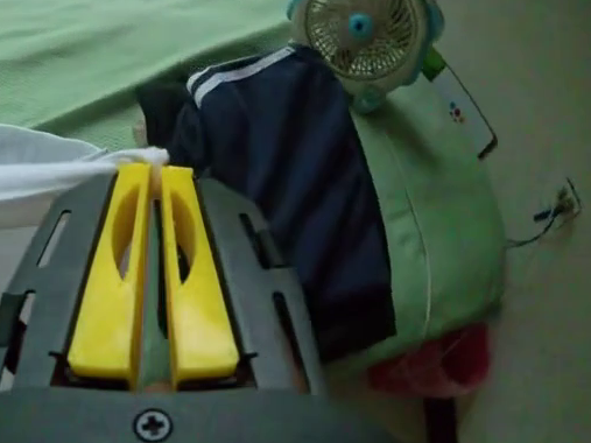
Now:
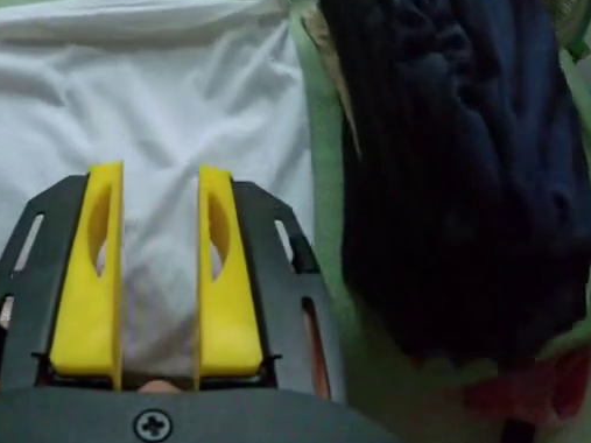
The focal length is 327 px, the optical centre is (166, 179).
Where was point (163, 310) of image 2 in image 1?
hidden
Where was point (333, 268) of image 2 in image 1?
[156, 331]
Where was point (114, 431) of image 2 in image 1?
on the gripper
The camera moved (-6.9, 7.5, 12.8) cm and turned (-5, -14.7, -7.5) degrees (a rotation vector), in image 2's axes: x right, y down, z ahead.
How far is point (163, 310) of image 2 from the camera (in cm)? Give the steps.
Match in image 1: hidden, so can't triangulate
Estimated depth ≈ 21.7 cm
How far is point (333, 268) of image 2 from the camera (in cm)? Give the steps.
Match in image 1: (156, 331)
Lens distortion: too large to triangulate
Estimated depth ≈ 22.4 cm
